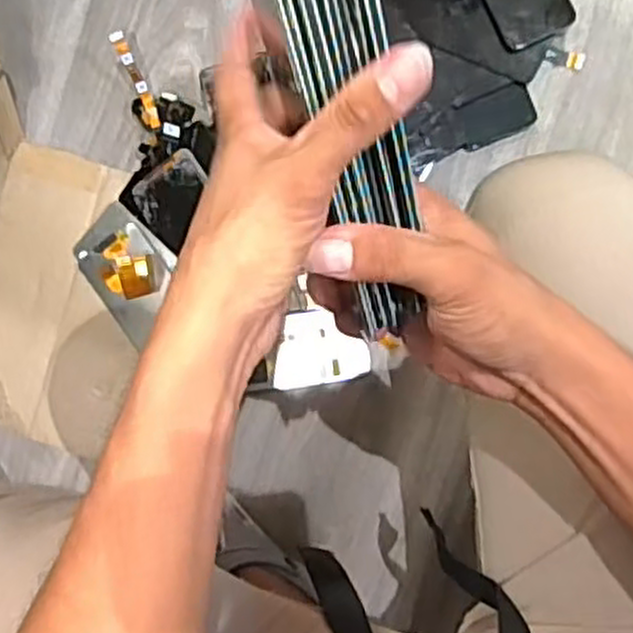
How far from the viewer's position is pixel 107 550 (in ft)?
1.011

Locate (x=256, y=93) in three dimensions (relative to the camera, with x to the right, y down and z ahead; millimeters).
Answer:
(-28, -101, 370)

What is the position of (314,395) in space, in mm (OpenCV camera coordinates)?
(-3, 79, 796)

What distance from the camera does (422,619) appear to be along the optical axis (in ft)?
2.580

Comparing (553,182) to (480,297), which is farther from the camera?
(553,182)

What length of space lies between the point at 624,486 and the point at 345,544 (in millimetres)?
459

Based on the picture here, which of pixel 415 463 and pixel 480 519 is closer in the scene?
pixel 480 519

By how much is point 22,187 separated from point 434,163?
0.413 metres

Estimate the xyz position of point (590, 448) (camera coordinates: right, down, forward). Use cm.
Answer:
(12.6, 6.2, 37.7)

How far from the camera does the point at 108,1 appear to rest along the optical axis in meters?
0.821

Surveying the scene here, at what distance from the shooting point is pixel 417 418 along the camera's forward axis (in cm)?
78.8

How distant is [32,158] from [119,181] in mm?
93

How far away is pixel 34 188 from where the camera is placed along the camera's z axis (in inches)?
31.65

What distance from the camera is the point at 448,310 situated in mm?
344

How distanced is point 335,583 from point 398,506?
30.5 centimetres

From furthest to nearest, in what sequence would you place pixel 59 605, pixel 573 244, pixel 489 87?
pixel 489 87 > pixel 573 244 > pixel 59 605

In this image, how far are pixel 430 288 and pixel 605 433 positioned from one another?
4.42 inches

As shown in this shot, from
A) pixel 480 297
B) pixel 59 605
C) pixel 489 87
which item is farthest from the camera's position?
pixel 489 87

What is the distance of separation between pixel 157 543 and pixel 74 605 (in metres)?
0.041

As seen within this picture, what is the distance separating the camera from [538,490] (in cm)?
47.5

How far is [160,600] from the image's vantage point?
31.1 centimetres

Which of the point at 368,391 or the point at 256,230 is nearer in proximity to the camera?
the point at 256,230

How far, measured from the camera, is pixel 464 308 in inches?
13.49
